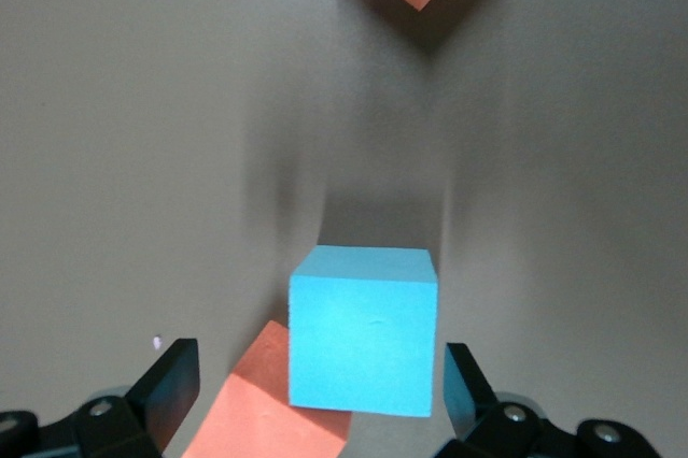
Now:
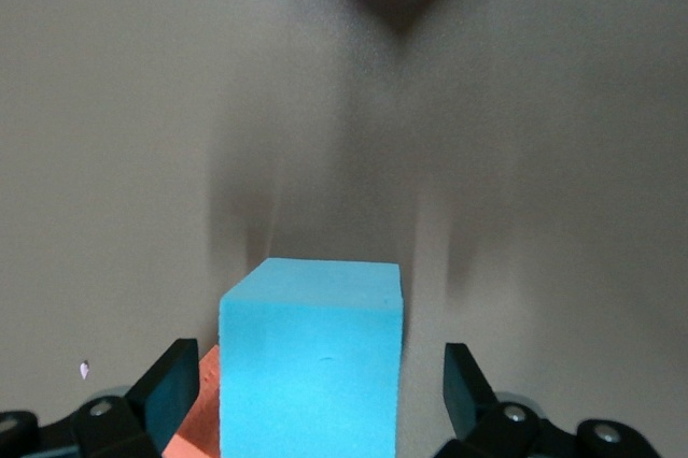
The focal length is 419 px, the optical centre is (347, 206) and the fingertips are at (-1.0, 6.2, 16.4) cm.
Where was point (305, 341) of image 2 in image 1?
[359, 308]
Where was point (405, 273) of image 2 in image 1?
[434, 255]
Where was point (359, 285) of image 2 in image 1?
[398, 265]
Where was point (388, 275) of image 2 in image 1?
[420, 258]
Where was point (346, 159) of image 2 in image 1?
[382, 161]
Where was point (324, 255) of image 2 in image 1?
[364, 242]
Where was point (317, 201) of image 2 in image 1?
[357, 197]
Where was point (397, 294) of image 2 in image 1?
[431, 271]
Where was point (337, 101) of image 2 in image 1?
[375, 112]
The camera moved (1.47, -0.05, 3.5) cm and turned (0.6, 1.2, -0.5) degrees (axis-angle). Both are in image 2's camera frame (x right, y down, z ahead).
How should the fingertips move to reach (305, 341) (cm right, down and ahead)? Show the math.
Match in image 1: (359, 308)
Lens distortion: small
Without the rotation = (359, 308) rotated by (-0.6, -1.2, 0.5) degrees = (349, 313)
Shift in x = 349 − 305 = 44 px
Pixels from centre = 349 − 347 = 2 px
Depth = (focal length × move right − pixels from centre × move ahead) / shift = (419 × 1.47 − 2 × 3.5) / 44 = (615.93 − 7) / 44 = 608.93 / 44 = 13.8 cm
Right of the camera = (x − centre x) × depth / focal length = (305 − 347) × 13.8 / 419 = -1.4 cm
Down from the camera = (y − centre y) × depth / focal length = (341 − 206) × 13.8 / 419 = 4.4 cm
From the fingertips = (right, down, depth) − fingertips = (-1.4, 4.4, 13.8) − (-1.0, 6.2, 16.4) = (-0.4, -1.8, -2.6) cm
Between the fingers? no
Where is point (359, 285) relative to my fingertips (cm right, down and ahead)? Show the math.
Match in image 1: (398, 265)
Lens distortion: small
Without the rotation = (398, 265) rotated by (-0.6, -1.2, 0.5) degrees = (389, 270)
Shift in x = 389 − 359 = 30 px
Pixels from centre = 389 − 347 = 42 px
Depth = (focal length × move right − pixels from centre × move ahead) / shift = (419 × 1.47 − 42 × 3.5) / 30 = (615.93 − 147) / 30 = 468.93 / 30 = 15.6 cm
Right of the camera = (x − centre x) × depth / focal length = (359 − 347) × 15.6 / 419 = 0.4 cm
Down from the camera = (y − centre y) × depth / focal length = (285 − 206) × 15.6 / 419 = 2.9 cm
From the fingertips = (right, down, depth) − fingertips = (0.4, 2.9, 15.6) − (-1.0, 6.2, 16.4) = (1.4, -3.3, -0.8) cm
Between the fingers? no
